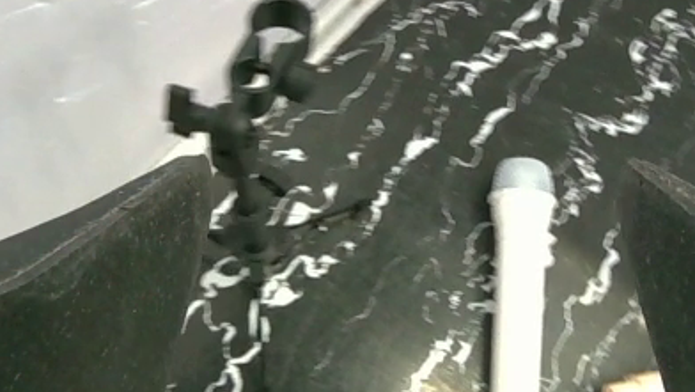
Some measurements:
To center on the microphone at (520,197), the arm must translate right.
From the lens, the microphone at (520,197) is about 51.5 centimeters away.
